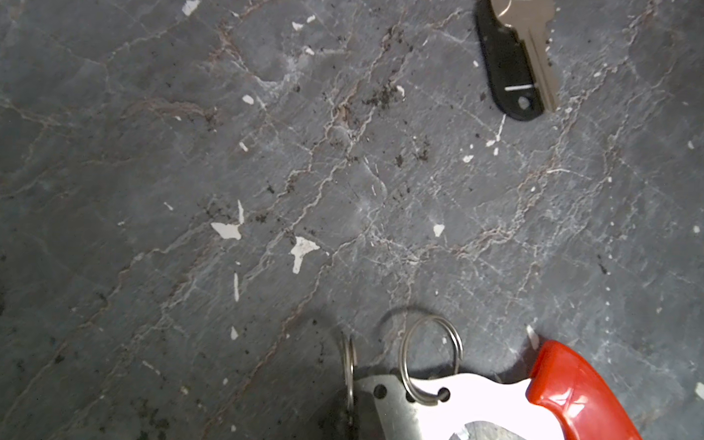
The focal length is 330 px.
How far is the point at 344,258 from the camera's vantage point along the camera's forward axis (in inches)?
4.29

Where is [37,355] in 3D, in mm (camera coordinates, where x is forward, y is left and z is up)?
(97, 91, -37)

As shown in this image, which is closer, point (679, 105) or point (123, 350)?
point (123, 350)

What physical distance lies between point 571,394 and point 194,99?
0.151 metres

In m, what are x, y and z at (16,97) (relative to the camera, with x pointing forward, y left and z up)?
(0.109, 0.109, 0.037)

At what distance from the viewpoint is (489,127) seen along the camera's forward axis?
122 mm

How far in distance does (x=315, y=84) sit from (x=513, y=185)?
3.07 inches

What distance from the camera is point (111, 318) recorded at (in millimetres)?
100

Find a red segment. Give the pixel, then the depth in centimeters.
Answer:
(600,435), 10.1 centimeters

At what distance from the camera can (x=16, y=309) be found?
0.323ft

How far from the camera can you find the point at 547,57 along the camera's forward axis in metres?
0.128

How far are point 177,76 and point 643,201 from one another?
17.1cm

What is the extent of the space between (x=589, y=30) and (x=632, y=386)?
0.125 metres

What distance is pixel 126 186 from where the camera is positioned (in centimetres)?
10.7

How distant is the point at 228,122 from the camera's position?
0.114m

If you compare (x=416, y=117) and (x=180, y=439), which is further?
(x=416, y=117)

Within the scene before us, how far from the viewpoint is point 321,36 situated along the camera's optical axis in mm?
122
